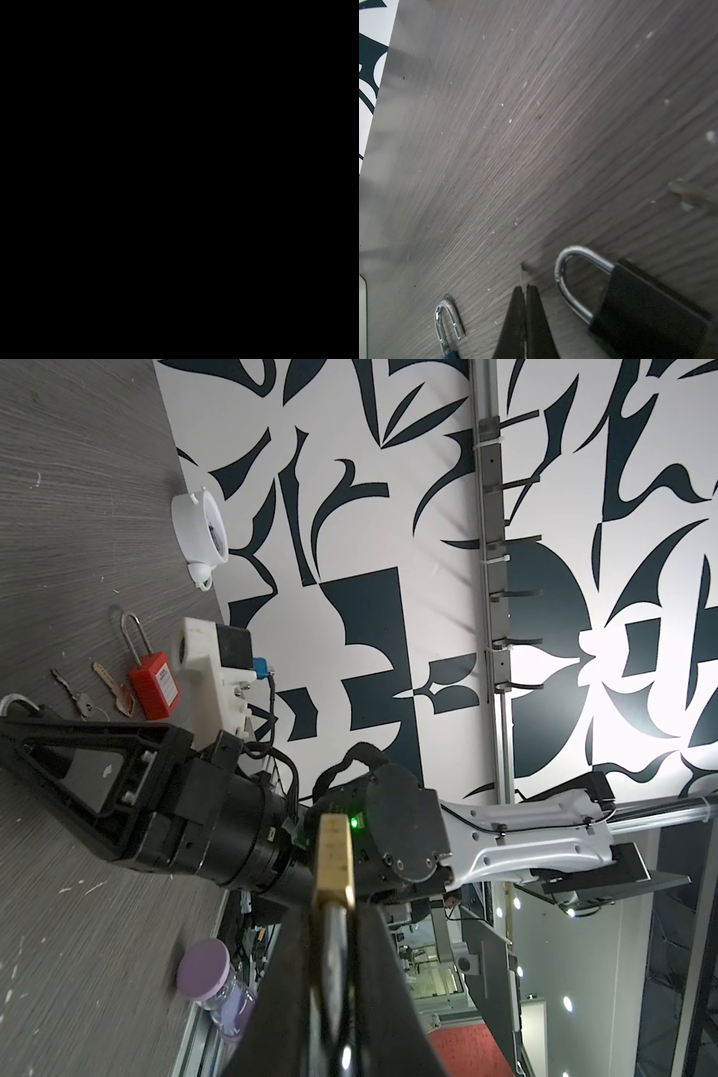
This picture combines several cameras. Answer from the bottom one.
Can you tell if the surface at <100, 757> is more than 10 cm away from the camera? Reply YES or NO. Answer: YES
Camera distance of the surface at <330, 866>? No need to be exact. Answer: Roughly 9 cm.
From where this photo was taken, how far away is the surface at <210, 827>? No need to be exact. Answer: The depth is 18 cm.
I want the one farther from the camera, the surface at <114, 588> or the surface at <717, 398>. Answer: The surface at <717, 398> lies farther out.
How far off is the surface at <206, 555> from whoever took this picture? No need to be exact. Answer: It's roughly 49 cm from the lens.
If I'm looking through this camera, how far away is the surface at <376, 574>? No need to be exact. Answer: Around 67 cm.
